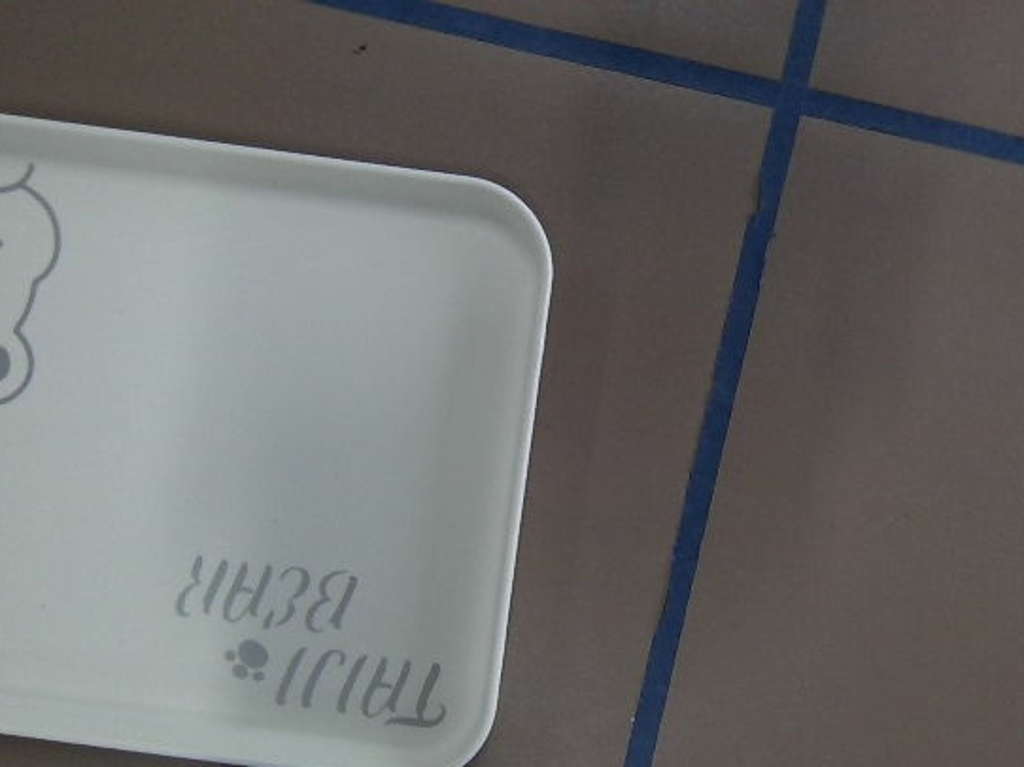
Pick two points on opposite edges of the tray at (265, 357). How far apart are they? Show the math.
Real span ~ 22.7 cm
Edge pixels: (199, 758), (277, 153)
Span in pixels = sqrt((277 - 199)**2 + (758 - 153)**2) = 610 px
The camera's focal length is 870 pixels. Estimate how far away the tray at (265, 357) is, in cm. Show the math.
Depth = focal length * real span / span in pixels = 870 * 22.7 / 610 = 32.4 cm
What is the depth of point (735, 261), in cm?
32.8
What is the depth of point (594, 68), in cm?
32.5
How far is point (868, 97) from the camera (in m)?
0.327
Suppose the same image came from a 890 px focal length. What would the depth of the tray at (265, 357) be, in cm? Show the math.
Depth = focal length * real span / span in pixels = 890 * 22.7 / 610 = 33.1 cm
